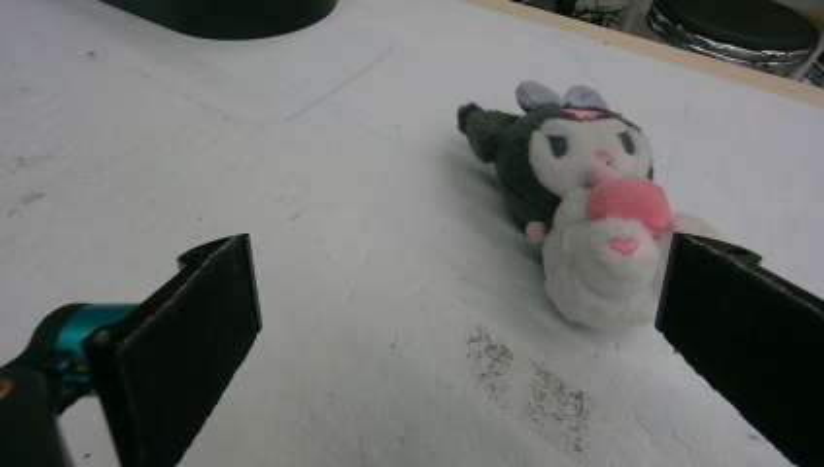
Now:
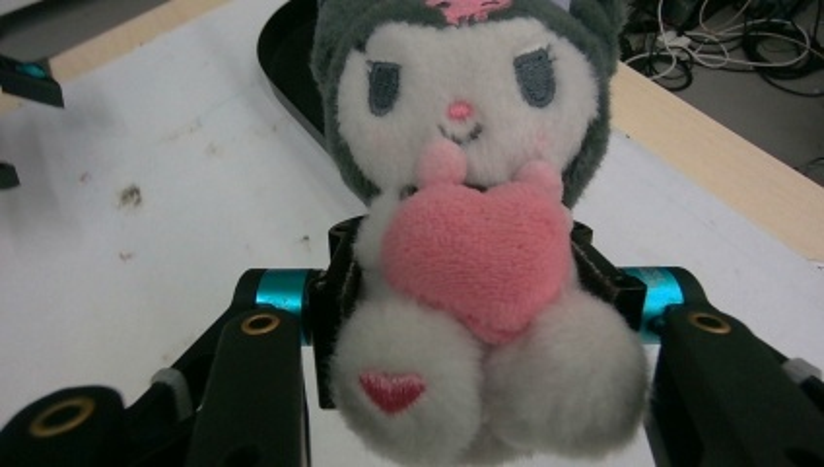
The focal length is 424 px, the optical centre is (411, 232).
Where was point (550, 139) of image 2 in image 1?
moved
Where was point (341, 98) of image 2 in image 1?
moved
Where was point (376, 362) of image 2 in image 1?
moved
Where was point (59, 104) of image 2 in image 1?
out of view
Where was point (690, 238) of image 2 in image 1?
[455, 20]
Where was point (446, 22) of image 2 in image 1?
moved
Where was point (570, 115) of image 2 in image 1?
moved
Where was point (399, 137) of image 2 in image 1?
moved
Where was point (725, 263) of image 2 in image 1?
[483, 28]
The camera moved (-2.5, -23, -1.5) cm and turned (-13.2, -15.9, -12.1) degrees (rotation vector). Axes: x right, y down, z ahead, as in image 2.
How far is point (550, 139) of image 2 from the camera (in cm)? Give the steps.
Match in image 1: it moved, so can't triangulate
Depth ~ 6.8 cm
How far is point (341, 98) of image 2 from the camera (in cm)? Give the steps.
Match in image 1: it moved, so can't triangulate
Depth ~ 7.5 cm
